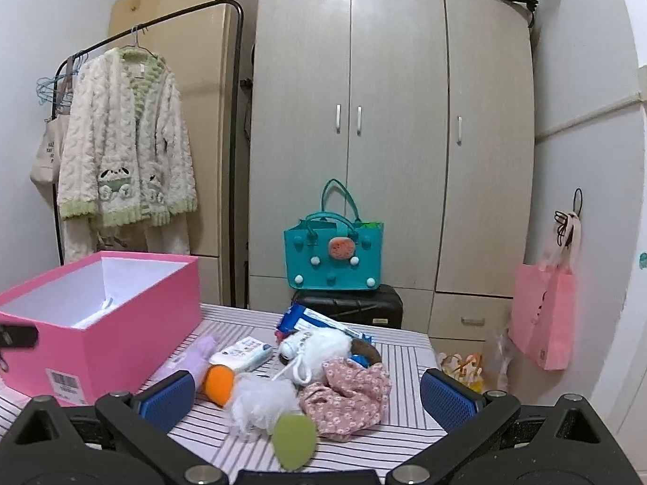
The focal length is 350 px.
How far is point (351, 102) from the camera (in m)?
1.07
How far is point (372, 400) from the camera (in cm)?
32.6
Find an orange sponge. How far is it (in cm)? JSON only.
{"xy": [219, 385], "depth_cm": 35.3}
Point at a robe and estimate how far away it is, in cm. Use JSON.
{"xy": [123, 142], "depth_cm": 97.3}
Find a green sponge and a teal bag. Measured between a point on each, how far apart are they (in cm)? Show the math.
Green sponge: at (295, 441), depth ≈ 28.3 cm
Teal bag: at (335, 250), depth ≈ 104.6 cm
Offset in the image plane ≈ 27.5 cm
Depth offset = 104.6 - 28.3 = 76.3 cm
Distance = √(offset in the image plane² + depth offset²) = √(27.5² + 76.3²) = 81.1 cm
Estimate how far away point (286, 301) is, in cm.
133.8
